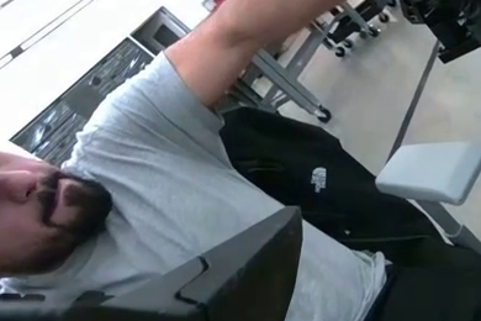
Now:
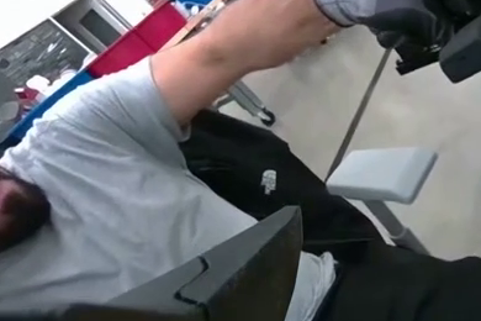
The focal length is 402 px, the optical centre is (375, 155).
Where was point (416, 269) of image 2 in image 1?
[469, 270]
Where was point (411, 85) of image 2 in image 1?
[465, 73]
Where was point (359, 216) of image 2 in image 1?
[414, 213]
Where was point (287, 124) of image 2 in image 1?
[343, 120]
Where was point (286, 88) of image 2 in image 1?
[341, 84]
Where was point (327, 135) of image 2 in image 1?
[383, 129]
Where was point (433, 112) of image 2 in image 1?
out of view
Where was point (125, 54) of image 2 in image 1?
hidden
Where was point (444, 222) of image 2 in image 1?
out of view
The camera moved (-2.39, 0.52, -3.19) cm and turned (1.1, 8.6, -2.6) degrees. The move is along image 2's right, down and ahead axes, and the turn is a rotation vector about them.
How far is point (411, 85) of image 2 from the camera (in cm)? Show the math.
Same point in image 1: (465, 73)
Lens distortion: small
With the camera's turn undone = (465, 73) rotated by (-1.1, -8.6, 2.6) degrees = (406, 85)
Disparity in x = 406 - 411 = -5 px, too small to triangulate
Depth: about 251.3 cm
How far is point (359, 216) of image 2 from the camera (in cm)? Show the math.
Same point in image 1: (414, 213)
Lens distortion: small
With the camera's turn undone = (414, 213) rotated by (-1.1, -8.6, 2.6) degrees = (351, 221)
Disparity in x = 351 - 359 = -8 px, too small to triangulate
Depth: about 89.5 cm
